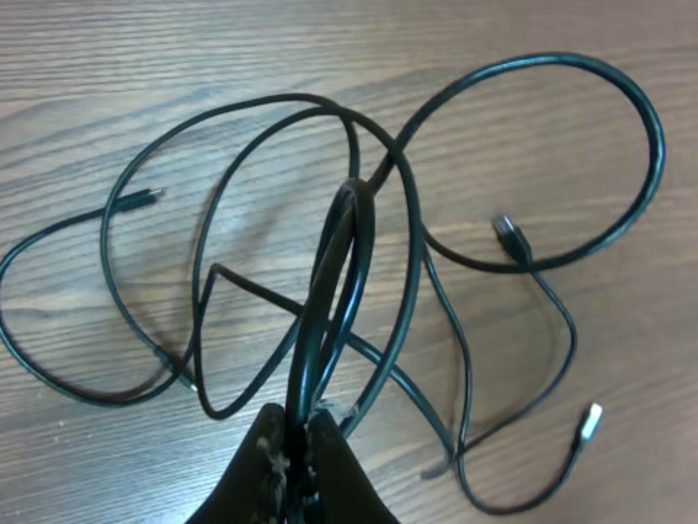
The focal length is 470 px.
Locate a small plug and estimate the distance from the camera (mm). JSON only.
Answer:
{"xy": [137, 200], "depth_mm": 297}

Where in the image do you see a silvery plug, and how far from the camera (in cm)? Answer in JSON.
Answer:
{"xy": [589, 422], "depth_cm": 42.7}

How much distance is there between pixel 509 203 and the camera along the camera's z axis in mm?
392

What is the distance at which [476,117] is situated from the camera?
379 millimetres

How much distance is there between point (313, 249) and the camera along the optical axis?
0.340 meters

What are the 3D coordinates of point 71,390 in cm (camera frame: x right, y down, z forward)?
(-18.0, 8.4, 29.0)

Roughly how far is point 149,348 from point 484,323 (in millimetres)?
257

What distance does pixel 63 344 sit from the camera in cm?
28.8

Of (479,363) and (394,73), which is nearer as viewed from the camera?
(394,73)

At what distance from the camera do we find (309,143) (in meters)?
0.335

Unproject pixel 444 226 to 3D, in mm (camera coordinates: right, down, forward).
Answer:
(72, -27, 374)

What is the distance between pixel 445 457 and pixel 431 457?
0.013 metres

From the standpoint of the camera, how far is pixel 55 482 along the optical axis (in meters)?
0.290

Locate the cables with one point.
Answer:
(339, 275)

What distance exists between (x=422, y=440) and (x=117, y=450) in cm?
22.6

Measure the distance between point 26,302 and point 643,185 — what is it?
1.603ft

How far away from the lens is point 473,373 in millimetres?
389

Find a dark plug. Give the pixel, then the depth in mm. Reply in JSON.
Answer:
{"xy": [509, 237], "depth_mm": 390}

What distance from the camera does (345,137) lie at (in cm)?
34.5

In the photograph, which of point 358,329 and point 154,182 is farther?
point 358,329

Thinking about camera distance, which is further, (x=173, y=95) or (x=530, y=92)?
(x=530, y=92)
